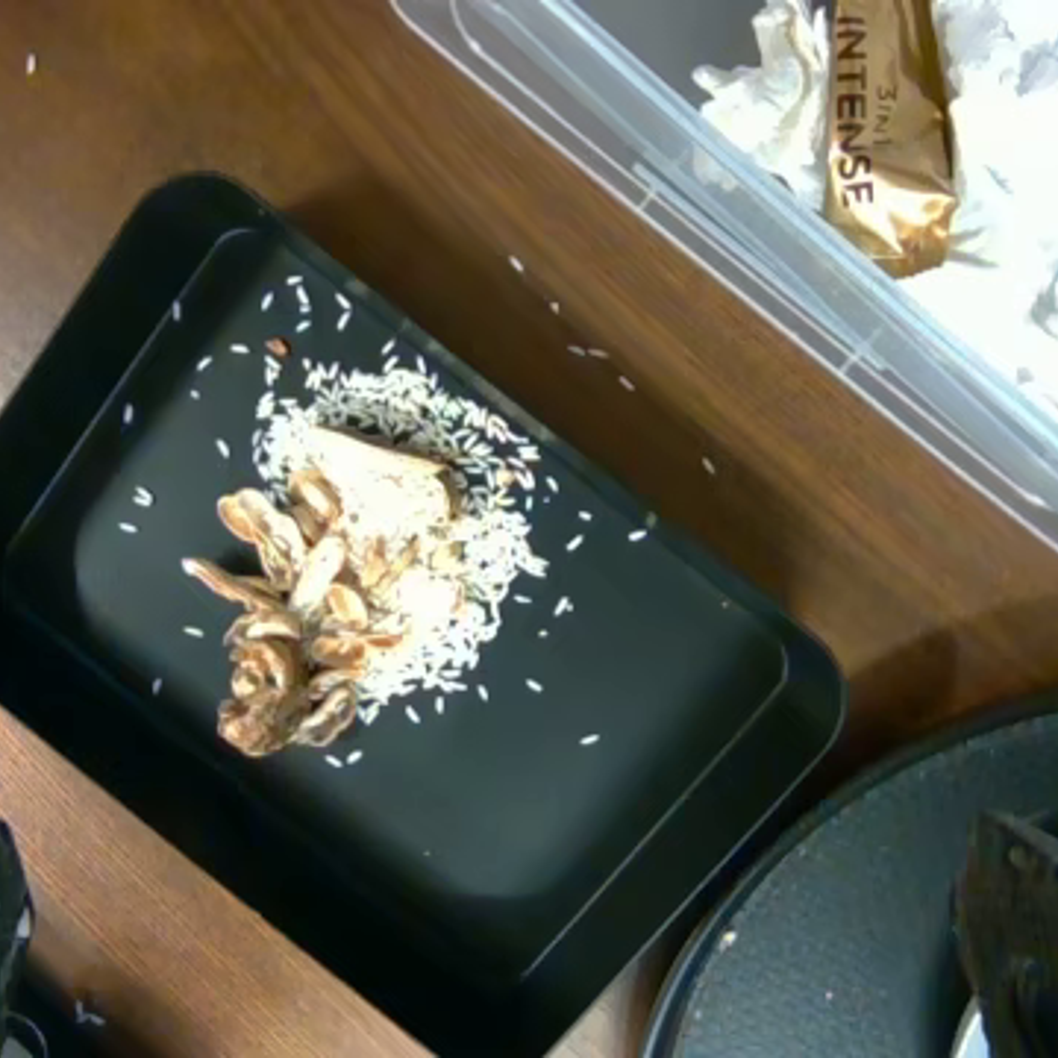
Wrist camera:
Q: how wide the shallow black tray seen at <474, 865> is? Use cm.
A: 19.2 cm
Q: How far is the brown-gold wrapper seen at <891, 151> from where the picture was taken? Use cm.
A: 27.5 cm
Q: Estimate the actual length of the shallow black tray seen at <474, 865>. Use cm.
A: 28.3 cm
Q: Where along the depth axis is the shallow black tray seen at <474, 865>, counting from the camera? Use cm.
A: 34.6 cm
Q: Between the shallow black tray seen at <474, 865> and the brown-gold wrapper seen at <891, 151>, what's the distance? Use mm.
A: 271 mm
